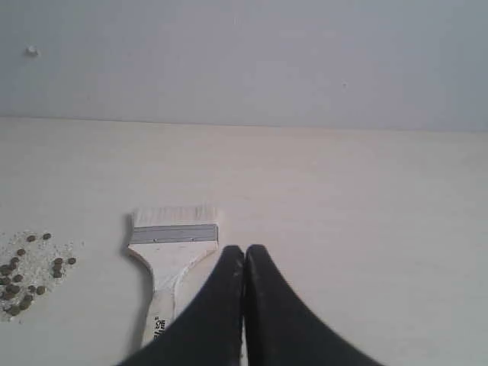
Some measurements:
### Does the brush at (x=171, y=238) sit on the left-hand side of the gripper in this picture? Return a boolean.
true

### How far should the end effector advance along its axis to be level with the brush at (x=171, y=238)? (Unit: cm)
roughly 26.7 cm

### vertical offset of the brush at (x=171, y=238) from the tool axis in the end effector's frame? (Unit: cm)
down: 14.7 cm

